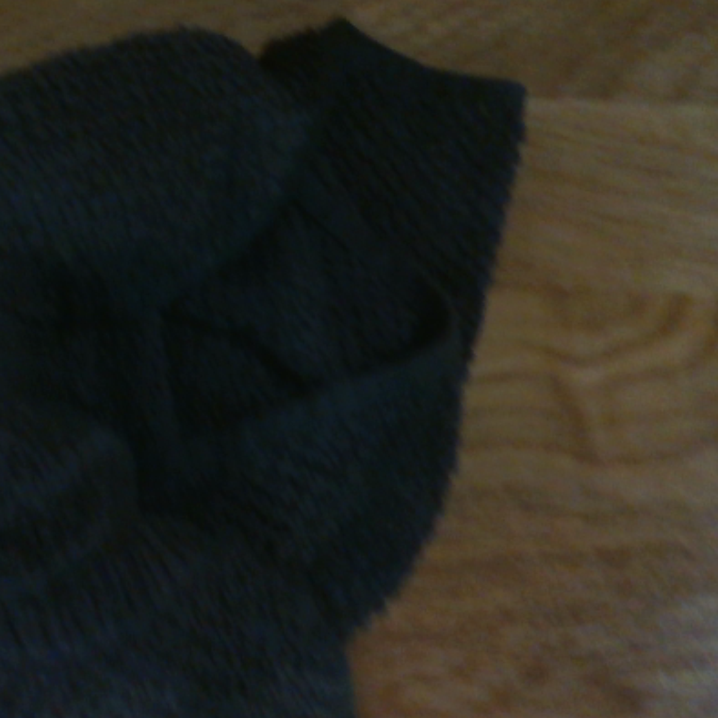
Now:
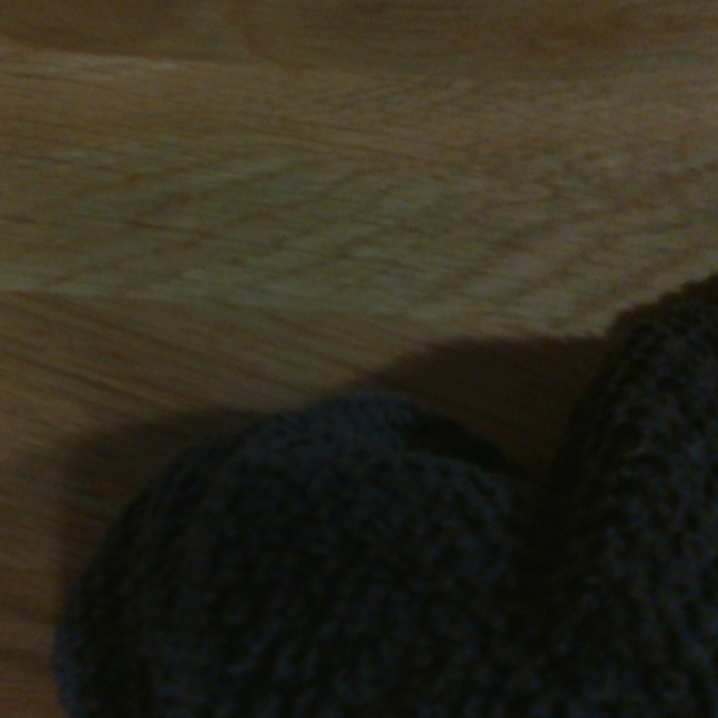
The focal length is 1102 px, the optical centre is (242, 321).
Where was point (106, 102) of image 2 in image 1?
out of view
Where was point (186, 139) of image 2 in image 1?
out of view
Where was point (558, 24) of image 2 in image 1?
out of view
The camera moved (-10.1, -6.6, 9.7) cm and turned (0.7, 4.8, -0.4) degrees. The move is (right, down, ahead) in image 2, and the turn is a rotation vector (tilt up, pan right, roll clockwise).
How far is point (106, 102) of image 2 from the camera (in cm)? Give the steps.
Same point in image 1: out of view, so can't triangulate
Depth by eye ≈ 22.9 cm
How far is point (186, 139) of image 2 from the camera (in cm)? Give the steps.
Same point in image 1: out of view, so can't triangulate
Depth by eye ≈ 22.6 cm
